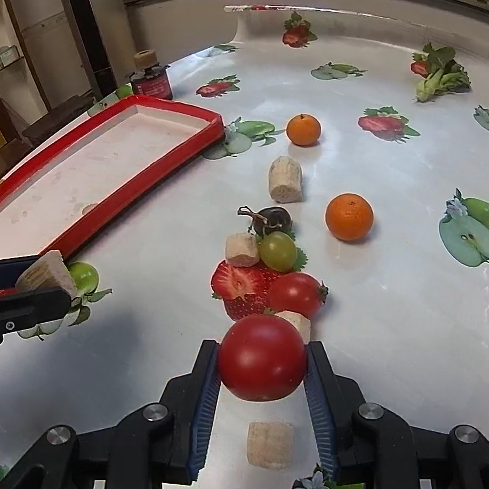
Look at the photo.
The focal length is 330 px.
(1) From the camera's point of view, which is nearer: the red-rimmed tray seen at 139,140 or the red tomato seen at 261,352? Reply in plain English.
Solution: Looking at the red-rimmed tray seen at 139,140 and the red tomato seen at 261,352, the camera sits closer to the red tomato.
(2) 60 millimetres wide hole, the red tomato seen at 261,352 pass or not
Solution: Yep
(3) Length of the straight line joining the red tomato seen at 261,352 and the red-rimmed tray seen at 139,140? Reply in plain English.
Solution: Going straight from the red tomato seen at 261,352 to the red-rimmed tray seen at 139,140 covers 365 millimetres.
